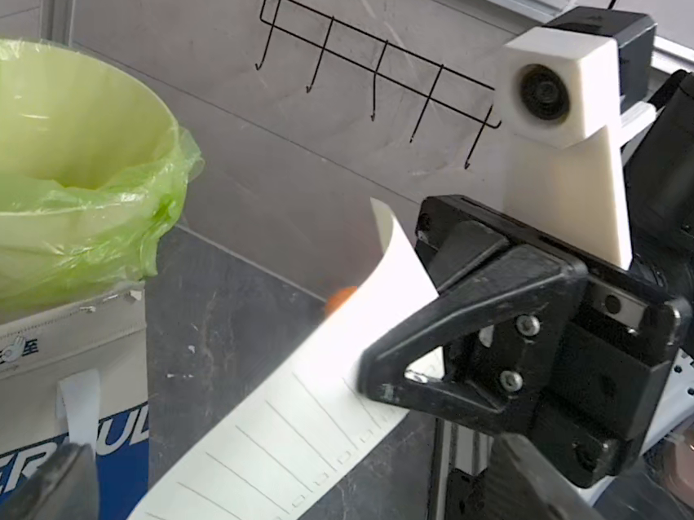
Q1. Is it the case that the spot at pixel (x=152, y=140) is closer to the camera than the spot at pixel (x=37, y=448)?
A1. No.

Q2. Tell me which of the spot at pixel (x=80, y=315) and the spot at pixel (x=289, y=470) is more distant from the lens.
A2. spot at pixel (x=80, y=315)

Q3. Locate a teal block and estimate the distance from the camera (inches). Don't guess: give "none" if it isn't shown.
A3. none

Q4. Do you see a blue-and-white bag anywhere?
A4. Yes.

